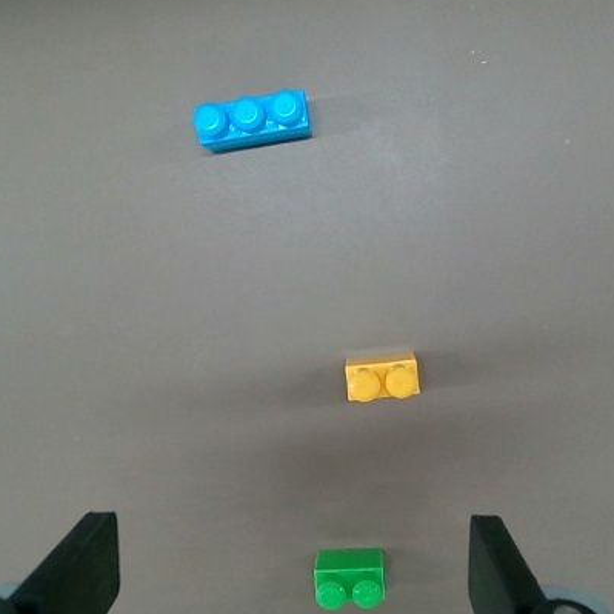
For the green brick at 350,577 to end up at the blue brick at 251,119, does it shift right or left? left
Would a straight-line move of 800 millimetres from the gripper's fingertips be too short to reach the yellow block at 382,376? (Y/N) N
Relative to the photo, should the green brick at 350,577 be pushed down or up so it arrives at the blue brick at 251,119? up
